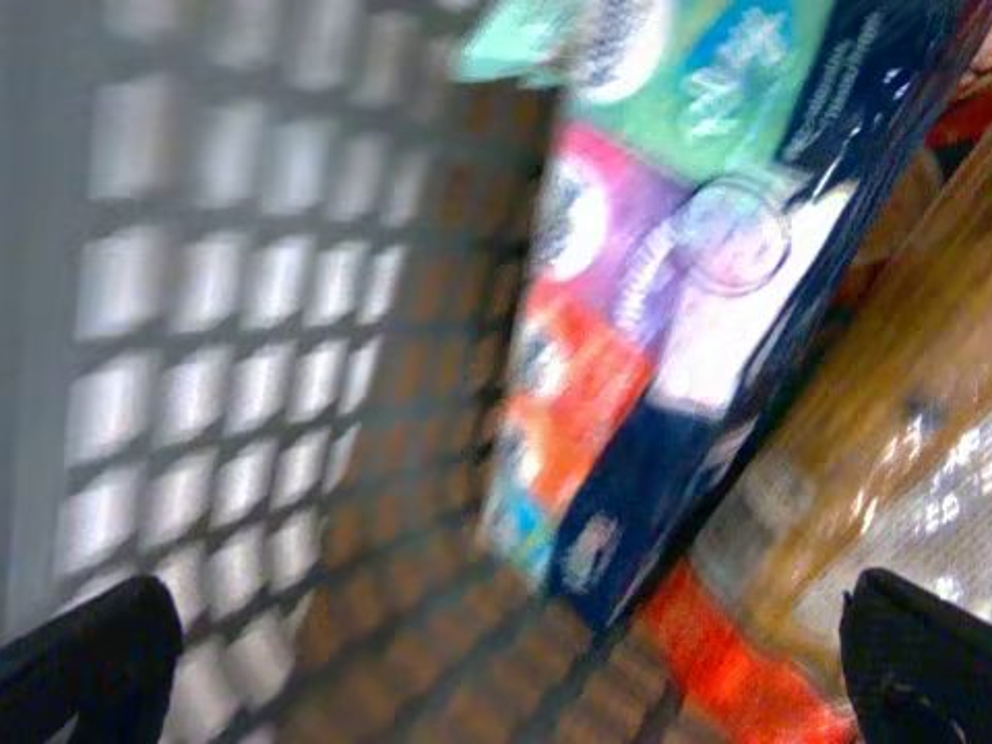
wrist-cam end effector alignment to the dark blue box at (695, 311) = 2 inches to the right / 0 inches up
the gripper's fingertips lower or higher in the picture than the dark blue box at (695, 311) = lower
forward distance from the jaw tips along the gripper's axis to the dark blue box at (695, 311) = 4 inches
